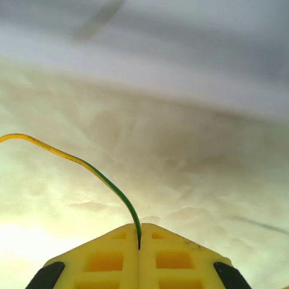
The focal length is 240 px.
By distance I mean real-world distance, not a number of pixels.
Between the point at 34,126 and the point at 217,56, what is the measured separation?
0.127 m

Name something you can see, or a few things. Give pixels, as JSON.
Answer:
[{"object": "yellow-green cable", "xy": [60, 153]}]

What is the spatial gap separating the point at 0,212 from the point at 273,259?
187 mm

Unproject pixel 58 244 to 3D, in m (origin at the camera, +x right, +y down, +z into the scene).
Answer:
(-0.056, 0.066, 0.153)

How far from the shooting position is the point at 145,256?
67mm

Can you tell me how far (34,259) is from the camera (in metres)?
0.152

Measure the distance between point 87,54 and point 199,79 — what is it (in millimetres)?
74

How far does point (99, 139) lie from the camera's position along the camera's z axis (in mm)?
153

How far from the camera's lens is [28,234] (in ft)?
0.496

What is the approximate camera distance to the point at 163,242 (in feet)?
0.245

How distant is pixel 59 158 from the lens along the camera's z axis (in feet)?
0.498

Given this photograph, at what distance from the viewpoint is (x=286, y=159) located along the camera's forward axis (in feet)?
0.533

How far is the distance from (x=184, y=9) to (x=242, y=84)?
0.061m

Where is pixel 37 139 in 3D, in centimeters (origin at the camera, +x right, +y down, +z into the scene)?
(-6.9, -0.3, 15.0)

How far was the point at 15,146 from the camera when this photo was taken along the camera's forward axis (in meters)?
0.150
